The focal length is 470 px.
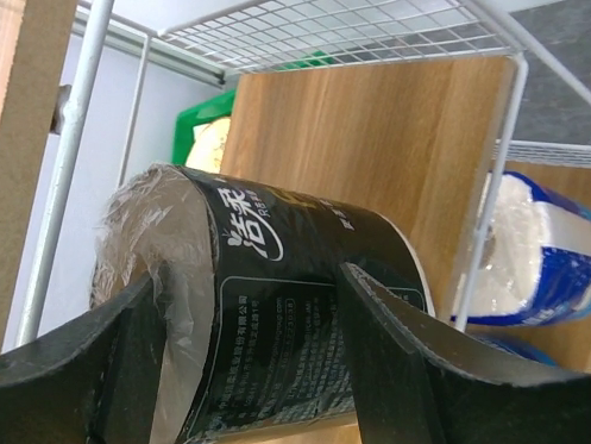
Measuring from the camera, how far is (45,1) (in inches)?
3.05

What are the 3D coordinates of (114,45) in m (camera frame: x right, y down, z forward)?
(-0.299, -0.291, 0.737)

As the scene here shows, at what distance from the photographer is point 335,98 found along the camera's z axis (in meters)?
0.25

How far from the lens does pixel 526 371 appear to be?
6.8cm

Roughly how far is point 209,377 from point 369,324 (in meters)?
0.04

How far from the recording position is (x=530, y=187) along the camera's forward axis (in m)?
0.30

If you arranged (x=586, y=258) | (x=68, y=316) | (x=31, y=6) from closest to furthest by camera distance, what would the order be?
1. (x=31, y=6)
2. (x=586, y=258)
3. (x=68, y=316)

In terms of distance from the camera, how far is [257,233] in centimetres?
13.4

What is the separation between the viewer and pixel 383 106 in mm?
227

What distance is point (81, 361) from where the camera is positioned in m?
0.07

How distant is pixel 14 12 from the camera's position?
0.281ft

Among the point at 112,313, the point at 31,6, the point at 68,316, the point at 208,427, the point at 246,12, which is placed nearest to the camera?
the point at 31,6

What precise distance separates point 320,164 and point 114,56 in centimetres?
63.7

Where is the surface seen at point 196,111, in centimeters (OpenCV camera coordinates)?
(-17.0, -19.1, 78.5)

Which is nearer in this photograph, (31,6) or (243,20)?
(31,6)

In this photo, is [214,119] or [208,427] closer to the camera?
[208,427]

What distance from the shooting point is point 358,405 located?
0.409ft

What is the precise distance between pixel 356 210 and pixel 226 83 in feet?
2.44

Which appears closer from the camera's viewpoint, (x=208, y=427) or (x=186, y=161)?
(x=208, y=427)

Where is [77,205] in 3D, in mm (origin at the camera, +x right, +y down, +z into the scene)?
(-359, -27, 740)

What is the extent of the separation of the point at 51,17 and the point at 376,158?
6.63 inches

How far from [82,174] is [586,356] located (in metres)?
0.70

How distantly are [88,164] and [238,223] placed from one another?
701 mm
